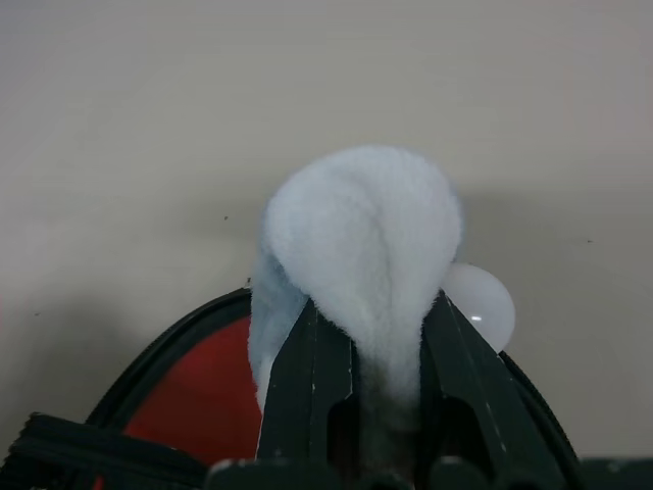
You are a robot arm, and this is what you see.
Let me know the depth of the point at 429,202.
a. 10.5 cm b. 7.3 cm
b

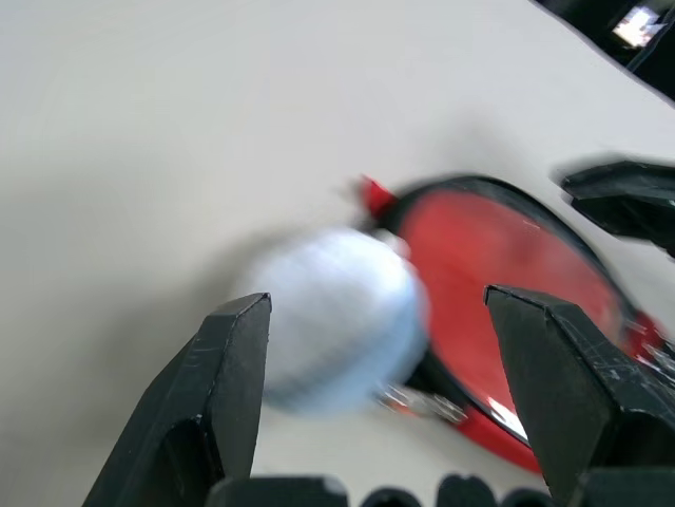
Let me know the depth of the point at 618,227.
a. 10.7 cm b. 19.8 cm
b

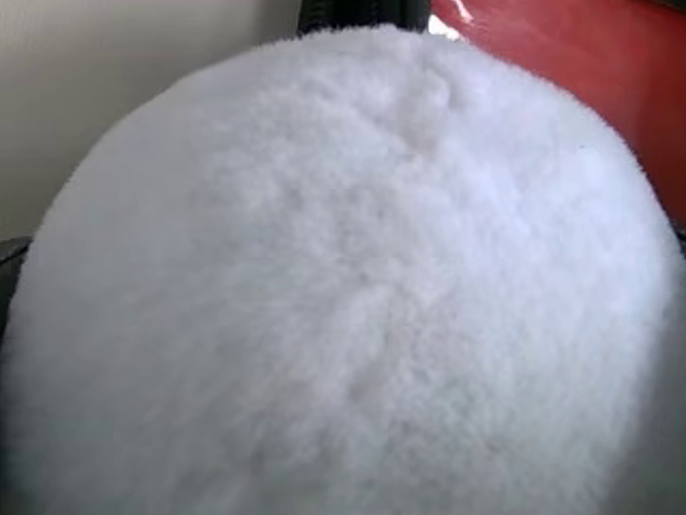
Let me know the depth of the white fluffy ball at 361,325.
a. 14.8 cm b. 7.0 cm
b

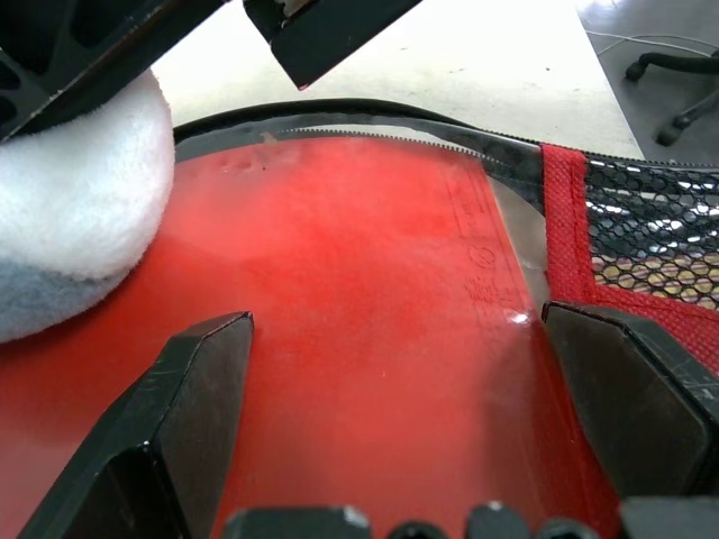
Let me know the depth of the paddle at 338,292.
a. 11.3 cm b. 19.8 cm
a

